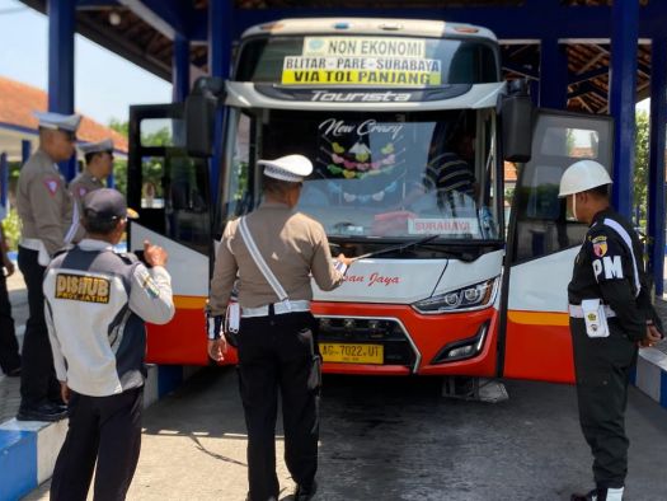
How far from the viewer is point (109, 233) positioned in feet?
10.5

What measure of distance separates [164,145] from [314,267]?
278 cm

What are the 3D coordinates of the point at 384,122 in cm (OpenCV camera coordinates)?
(36, -89, 556)

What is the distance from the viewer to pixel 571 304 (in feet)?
13.3

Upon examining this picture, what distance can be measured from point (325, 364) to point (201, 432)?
1.01 m

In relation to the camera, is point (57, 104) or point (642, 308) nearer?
point (642, 308)

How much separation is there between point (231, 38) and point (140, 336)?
8.41 metres

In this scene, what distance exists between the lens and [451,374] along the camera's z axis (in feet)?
17.5

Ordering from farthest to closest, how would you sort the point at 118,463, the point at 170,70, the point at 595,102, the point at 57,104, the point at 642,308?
the point at 595,102
the point at 170,70
the point at 57,104
the point at 642,308
the point at 118,463

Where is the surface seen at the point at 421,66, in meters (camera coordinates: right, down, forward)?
(0.62, -1.30, 5.60)

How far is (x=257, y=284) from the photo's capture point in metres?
3.80

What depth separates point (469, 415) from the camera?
6.01 m

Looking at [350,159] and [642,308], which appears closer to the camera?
[642,308]

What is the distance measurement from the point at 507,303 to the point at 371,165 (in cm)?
133

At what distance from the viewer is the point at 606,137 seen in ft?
17.9

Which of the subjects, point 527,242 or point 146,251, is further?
point 527,242

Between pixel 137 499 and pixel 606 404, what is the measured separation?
2.47 metres

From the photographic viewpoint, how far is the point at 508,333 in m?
5.36

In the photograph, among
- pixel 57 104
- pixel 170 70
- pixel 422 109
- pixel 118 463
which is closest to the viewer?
pixel 118 463

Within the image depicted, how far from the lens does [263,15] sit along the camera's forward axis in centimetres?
1219

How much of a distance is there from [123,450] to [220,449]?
2.00 metres

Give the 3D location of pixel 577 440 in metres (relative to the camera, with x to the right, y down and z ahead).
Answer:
(1.67, 1.30, 5.37)

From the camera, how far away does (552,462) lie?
16.0 ft
